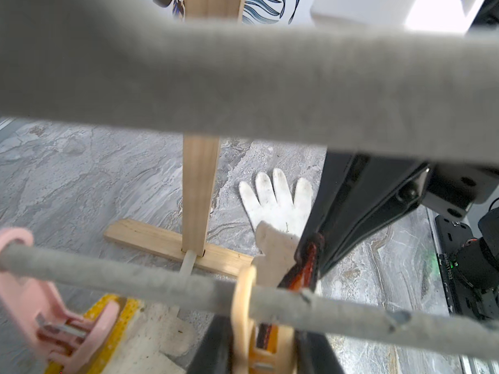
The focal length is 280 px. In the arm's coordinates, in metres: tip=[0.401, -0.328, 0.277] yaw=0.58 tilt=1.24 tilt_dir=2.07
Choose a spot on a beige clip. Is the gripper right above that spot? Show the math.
Beige clip: pixel (265, 370)
Spot straight below the gripper: (267, 320)
Gap right in the picture: about -0.002 m
Gap up in the picture: about -0.014 m
Picture right, in the arm's axes = (cos(yaw), sin(yaw)) = (cos(0.58), sin(0.58)) = (0.836, 0.548)
Picture up, in the arm's axes = (-sin(yaw), cos(yaw)) = (-0.548, 0.836)
Move = gap right * picture right + gap up * picture up = -0.002 * (0.836, 0.548) + (-0.014) * (-0.548, 0.836) = (0.006, -0.013) m
Goal = tip + move = (0.401, -0.328) + (0.006, -0.013) = (0.407, -0.341) m
Distance to move = sqrt(0.006^2 + (-0.013)^2) = 0.014 m
Lined up (within 0.02 m)? 0.014 < 0.02, so yes
